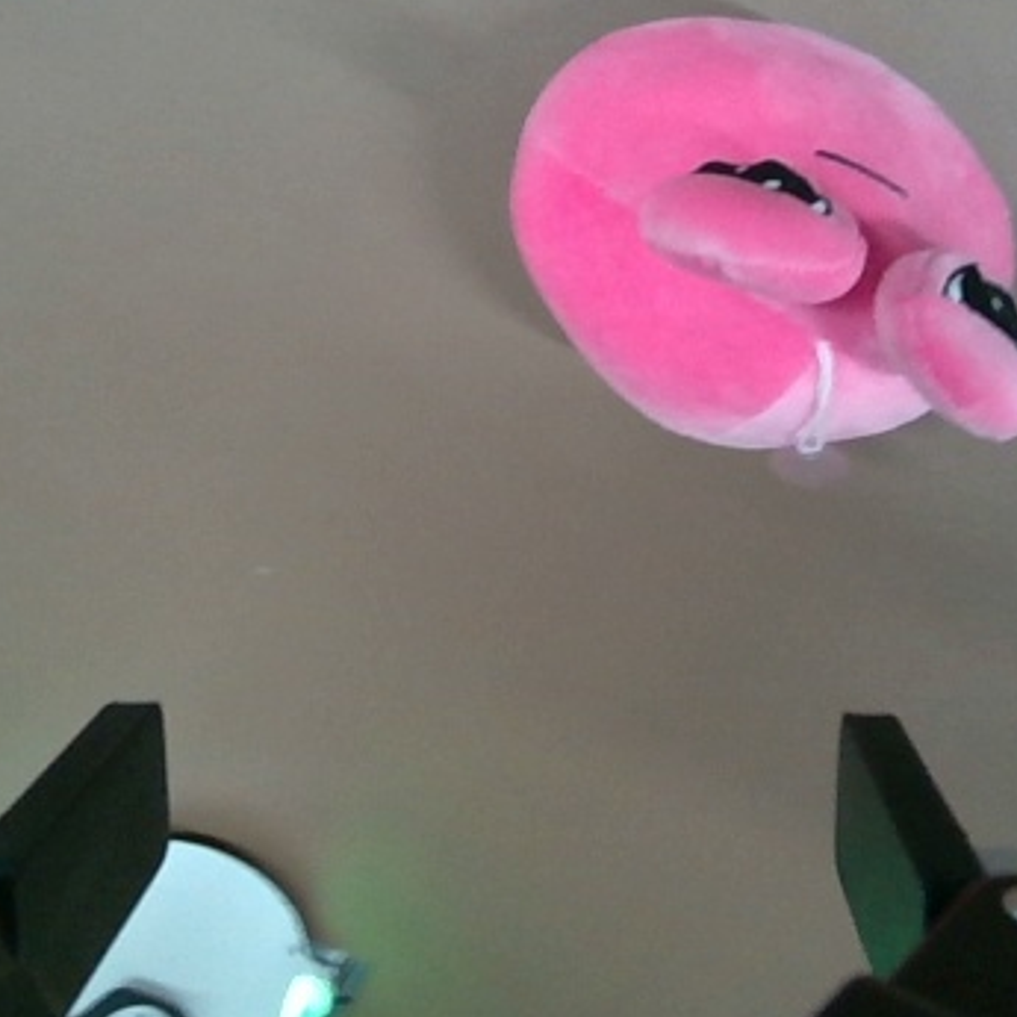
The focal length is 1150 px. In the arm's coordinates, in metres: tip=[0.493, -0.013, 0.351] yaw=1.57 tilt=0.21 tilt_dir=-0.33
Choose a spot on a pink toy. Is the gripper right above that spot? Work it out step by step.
Pink toy: pixel (764, 237)
Where the gripper would land: (592, 325)
Error right in the picture ≈ 0.051 m
Error up in the picture ≈ 0.049 m
Picture right, in the arm's axes = (cos(yaw), sin(yaw)) = (cos(1.57), sin(1.57)) = (0.001, 1.000)
Picture up, in the arm's axes = (-sin(yaw), cos(yaw)) = (-1.000, 0.001)
Move = error right · picture right + error up · picture up = 0.051 · (0.001, 1.000) + 0.049 · (-1.000, 0.001) = (-0.049, 0.051) m
Target = tip + move = (0.493, -0.013) + (-0.049, 0.051) = (0.444, 0.038) m
Length of the move = √((-0.049)² + 0.051²) = 0.071 m
Lined up (within 0.02 m)? 0.071 ≥ 0.02, so no
